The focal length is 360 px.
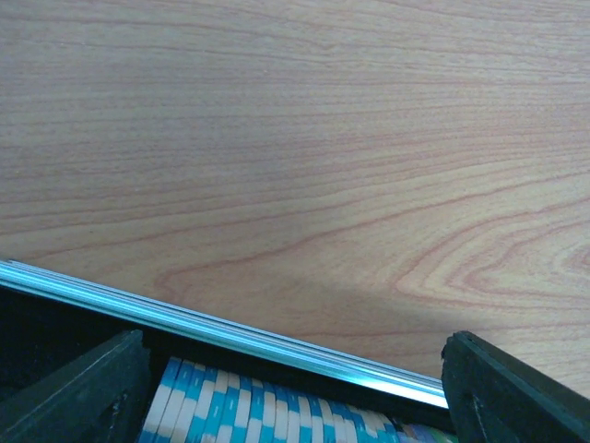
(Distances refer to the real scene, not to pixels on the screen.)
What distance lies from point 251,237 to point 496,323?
0.111 m

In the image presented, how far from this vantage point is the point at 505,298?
0.156 metres

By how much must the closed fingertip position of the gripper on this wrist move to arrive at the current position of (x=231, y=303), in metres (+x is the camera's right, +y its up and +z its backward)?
(-0.023, 0.006, -0.035)

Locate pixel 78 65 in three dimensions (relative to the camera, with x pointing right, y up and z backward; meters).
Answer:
(-0.076, 0.056, -0.127)

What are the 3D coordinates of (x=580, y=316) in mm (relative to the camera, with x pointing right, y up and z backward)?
(133, -43, -164)

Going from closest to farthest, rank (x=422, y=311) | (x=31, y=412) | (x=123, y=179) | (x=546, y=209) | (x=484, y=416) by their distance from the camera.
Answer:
(x=31, y=412) → (x=484, y=416) → (x=123, y=179) → (x=422, y=311) → (x=546, y=209)

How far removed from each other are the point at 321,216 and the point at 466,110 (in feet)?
0.283

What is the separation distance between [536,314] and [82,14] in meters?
0.221

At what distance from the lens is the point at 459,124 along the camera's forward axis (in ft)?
0.528

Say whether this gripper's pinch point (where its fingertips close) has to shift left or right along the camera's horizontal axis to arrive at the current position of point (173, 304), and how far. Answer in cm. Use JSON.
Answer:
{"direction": "left", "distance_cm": 4.2}

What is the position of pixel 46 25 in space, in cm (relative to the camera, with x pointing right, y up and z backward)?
(-8.7, 7.0, -12.6)

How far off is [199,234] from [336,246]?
0.170ft

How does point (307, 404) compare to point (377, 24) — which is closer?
point (307, 404)

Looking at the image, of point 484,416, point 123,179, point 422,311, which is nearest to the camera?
point 484,416

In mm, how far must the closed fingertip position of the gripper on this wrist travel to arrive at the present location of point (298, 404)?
17

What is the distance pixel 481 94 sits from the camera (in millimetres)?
166

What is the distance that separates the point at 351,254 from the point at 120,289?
0.085m

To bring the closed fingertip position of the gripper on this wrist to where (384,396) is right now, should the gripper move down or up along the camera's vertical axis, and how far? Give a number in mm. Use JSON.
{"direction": "down", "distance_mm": 19}

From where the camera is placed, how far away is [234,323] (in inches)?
5.02

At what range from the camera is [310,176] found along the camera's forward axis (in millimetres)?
142

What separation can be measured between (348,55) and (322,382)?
5.03 inches

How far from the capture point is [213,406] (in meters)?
0.091

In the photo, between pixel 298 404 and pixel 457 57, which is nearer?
pixel 298 404

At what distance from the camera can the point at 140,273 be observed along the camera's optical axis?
12.4 centimetres

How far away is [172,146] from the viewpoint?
131mm

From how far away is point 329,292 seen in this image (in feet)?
0.454

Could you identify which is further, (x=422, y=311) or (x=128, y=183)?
(x=422, y=311)
